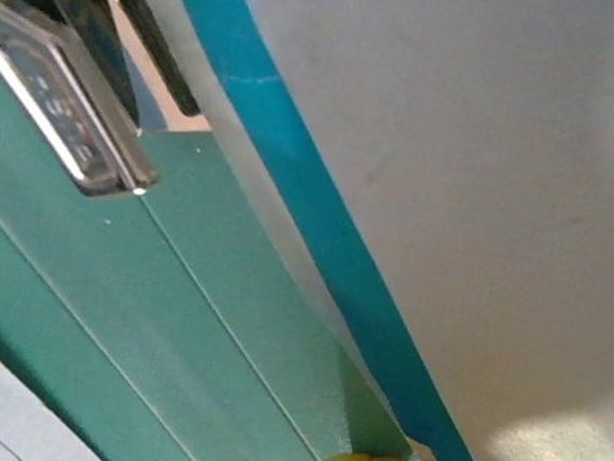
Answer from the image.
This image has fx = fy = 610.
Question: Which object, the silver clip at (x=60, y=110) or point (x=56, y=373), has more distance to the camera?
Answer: Point (x=56, y=373)

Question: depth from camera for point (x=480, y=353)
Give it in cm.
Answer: Approx. 6.0 centimeters

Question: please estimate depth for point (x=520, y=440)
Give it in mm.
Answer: Approx. 67 millimeters

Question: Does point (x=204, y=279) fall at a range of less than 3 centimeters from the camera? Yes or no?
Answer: No

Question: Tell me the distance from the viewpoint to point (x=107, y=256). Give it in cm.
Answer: Approx. 7.4 centimeters

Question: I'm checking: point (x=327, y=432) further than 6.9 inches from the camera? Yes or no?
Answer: No

